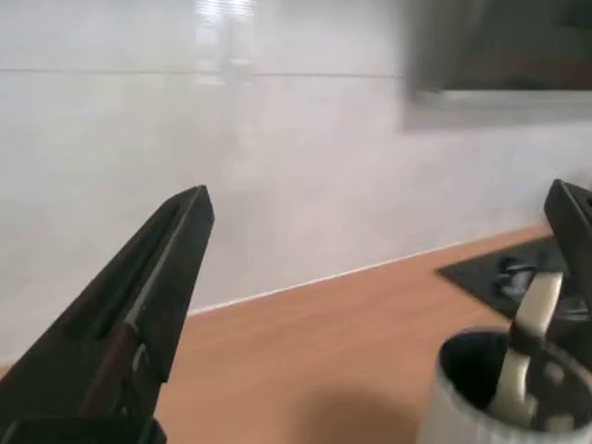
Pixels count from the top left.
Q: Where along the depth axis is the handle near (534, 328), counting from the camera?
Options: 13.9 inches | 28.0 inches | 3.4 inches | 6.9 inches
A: 13.9 inches
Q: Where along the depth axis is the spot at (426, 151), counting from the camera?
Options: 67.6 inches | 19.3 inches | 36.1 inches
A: 36.1 inches
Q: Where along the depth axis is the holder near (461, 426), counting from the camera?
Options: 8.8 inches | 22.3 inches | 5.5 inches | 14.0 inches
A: 14.0 inches
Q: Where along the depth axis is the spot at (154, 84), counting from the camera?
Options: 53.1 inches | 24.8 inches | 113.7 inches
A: 24.8 inches
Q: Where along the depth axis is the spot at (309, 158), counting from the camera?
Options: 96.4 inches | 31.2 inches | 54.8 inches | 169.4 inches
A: 31.2 inches
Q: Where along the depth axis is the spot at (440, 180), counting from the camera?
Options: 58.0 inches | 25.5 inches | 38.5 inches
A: 38.5 inches
